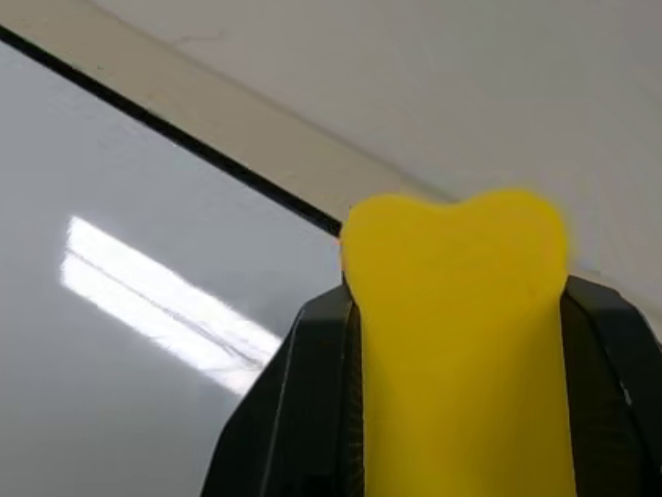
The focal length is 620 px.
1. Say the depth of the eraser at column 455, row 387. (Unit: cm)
About 8.2 cm.
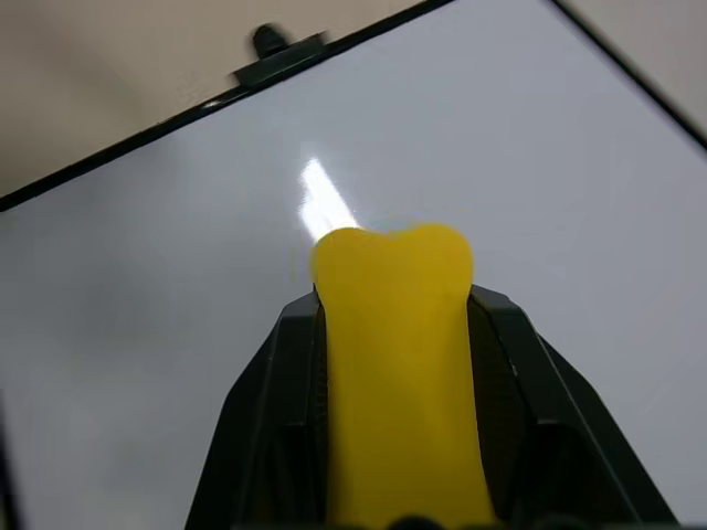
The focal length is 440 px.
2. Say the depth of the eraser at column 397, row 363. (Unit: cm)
About 8.3 cm.
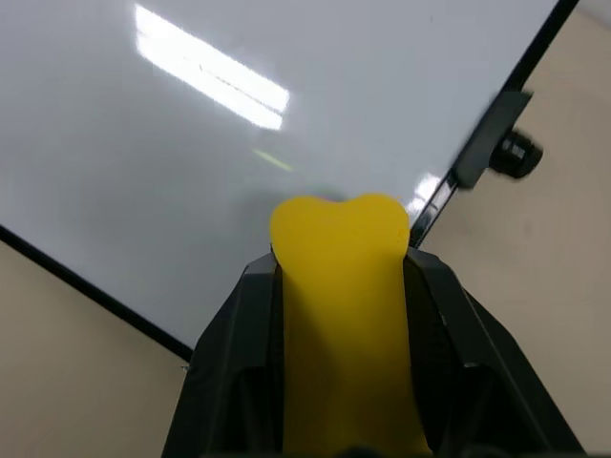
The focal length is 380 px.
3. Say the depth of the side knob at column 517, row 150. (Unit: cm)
About 12.2 cm.
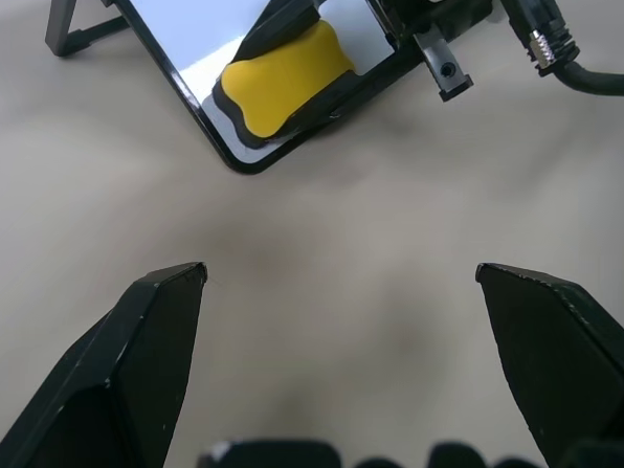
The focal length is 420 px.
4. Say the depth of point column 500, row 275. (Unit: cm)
About 9.5 cm.
